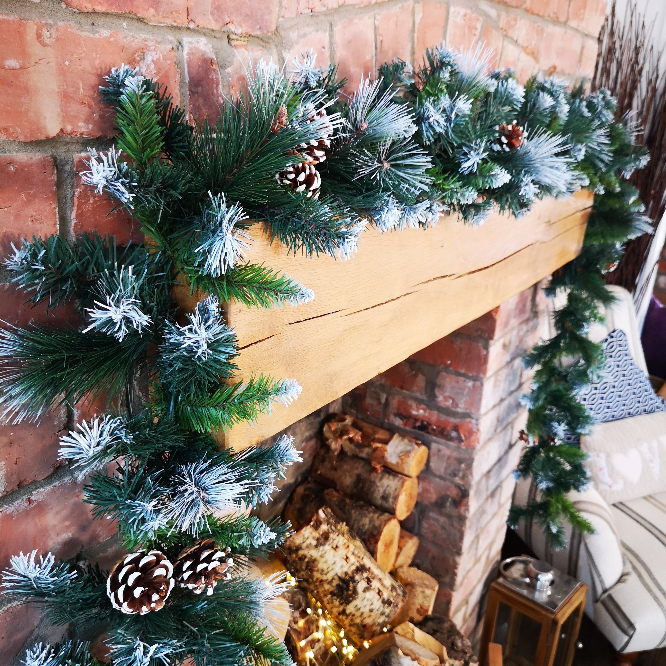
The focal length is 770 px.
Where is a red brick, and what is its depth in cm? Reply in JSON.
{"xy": [431, 422], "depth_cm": 148.2}
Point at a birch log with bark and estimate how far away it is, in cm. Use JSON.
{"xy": [343, 576], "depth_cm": 128.1}
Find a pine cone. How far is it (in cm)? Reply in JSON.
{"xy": [140, 582], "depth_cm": 70.3}
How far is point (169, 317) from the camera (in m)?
0.724
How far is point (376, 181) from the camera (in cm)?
80.0
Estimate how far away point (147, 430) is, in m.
0.707
